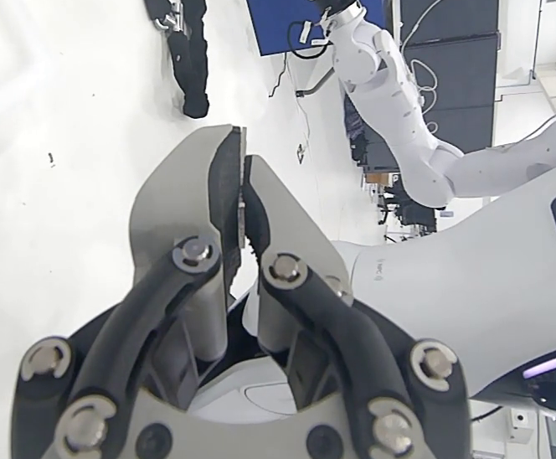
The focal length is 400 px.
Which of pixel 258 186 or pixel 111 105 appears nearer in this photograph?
pixel 258 186

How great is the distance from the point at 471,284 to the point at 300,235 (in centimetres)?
43.7

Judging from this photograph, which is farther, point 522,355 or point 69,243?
point 522,355

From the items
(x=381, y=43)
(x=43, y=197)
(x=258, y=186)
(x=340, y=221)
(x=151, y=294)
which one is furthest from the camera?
(x=340, y=221)

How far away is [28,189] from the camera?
0.284 meters

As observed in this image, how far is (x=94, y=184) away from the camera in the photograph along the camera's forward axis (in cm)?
34.7

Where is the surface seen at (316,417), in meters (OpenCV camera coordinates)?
(0.006, 0.030, 0.070)

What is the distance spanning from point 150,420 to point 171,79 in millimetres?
452

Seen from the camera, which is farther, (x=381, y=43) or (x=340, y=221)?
(x=340, y=221)

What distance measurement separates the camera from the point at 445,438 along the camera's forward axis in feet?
0.233

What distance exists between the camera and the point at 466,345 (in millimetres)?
475

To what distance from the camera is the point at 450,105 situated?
3830 millimetres

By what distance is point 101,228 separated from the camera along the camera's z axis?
360 millimetres

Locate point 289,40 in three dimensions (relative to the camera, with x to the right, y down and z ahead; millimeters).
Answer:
(29, -435, 879)

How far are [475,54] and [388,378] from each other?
416.6 centimetres

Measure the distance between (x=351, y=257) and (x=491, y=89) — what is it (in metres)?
3.792

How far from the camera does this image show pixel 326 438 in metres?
0.068

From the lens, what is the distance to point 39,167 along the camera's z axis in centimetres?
29.3

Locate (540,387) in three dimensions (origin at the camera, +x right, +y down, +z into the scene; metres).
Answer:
(0.268, 0.160, 0.448)

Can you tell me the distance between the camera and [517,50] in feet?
19.587

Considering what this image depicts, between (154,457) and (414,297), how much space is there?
1.620 ft

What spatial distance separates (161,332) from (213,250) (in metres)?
0.021

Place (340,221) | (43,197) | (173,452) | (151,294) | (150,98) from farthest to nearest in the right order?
(340,221)
(150,98)
(43,197)
(151,294)
(173,452)
